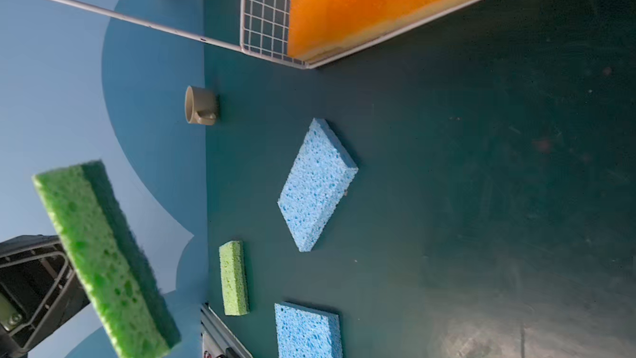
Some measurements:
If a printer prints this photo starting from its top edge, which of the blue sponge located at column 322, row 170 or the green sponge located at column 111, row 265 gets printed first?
The blue sponge.
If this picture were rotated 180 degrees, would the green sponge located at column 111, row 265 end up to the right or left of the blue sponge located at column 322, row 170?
Right.
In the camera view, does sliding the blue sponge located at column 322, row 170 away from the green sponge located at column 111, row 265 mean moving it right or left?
Right.
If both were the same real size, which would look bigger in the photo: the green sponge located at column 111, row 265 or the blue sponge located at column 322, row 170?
The green sponge.
